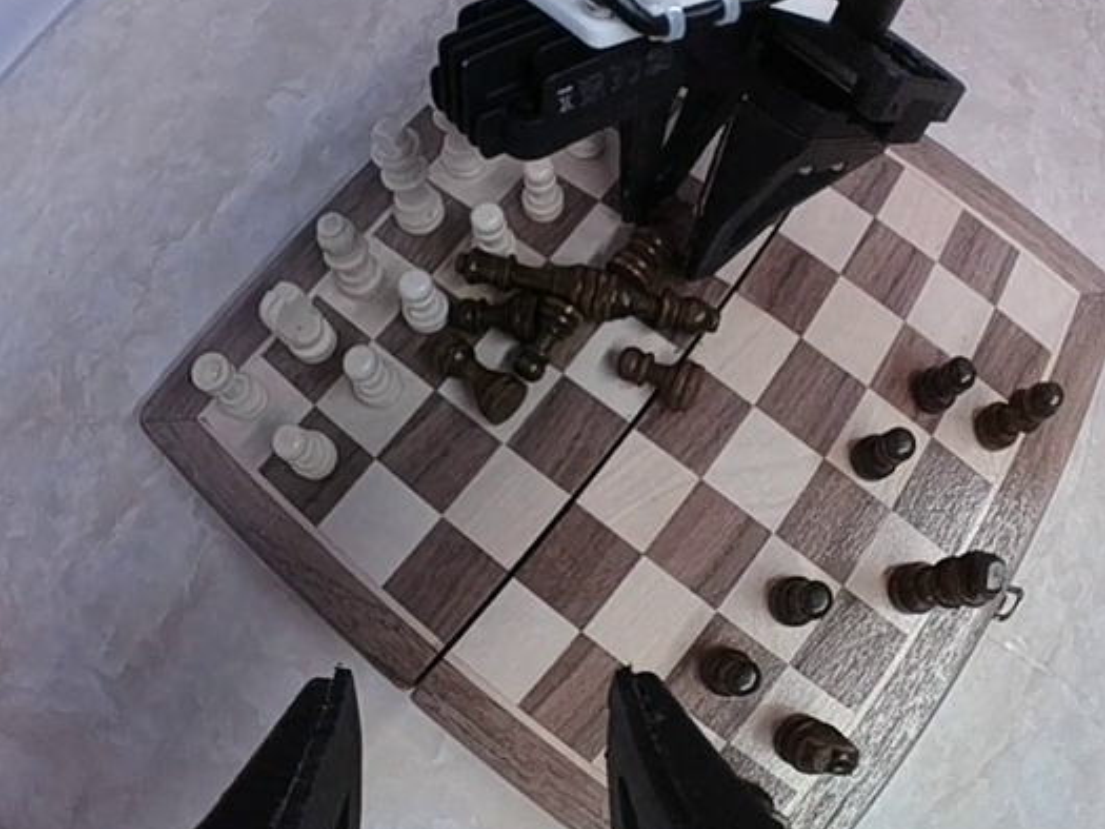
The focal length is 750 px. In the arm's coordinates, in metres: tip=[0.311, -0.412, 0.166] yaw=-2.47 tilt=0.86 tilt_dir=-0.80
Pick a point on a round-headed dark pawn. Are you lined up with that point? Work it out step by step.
Round-headed dark pawn: pixel (798, 600)
Spot straight below the gripper: (534, 668)
Offset right in the image ≈ 0.081 m
Offset up in the image ≈ 0.014 m
Image right, in the arm's axes = (cos(yaw), sin(yaw)) = (cos(-2.47), sin(-2.47)) = (-0.783, -0.622)
Image up, in the arm's axes = (-sin(yaw), cos(yaw)) = (0.622, -0.783)
Move = offset right × image right + offset up × image up = 0.081 × (-0.783, -0.622) + 0.014 × (0.622, -0.783) = (-0.055, -0.061) m
Goal = tip + move = (0.311, -0.412) + (-0.055, -0.061) = (0.256, -0.473) m
Distance to move = √((-0.055)² + (-0.061)²) = 0.082 m
Lined up (within 0.02 m)? 0.082 ≥ 0.02, so no
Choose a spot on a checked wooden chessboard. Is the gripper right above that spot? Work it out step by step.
Checked wooden chessboard: pixel (592, 533)
Spot straight below the gripper: (534, 668)
Offset right in the image ≈ 0.020 m
Offset up in the image ≈ 0.041 m
Image right, in the arm's axes = (cos(yaw), sin(yaw)) = (cos(-2.47), sin(-2.47)) = (-0.783, -0.622)
Image up, in the arm's axes = (-sin(yaw), cos(yaw)) = (0.622, -0.783)
Move = offset right × image right + offset up × image up = 0.020 × (-0.783, -0.622) + 0.041 × (0.622, -0.783) = (0.010, -0.045) m
Goal = tip + move = (0.311, -0.412) + (0.010, -0.045) = (0.321, -0.457) m
Distance to move = √(0.010² + (-0.045)²) = 0.046 m
Lined up (within 0.02 m)? 0.046 ≥ 0.02, so no
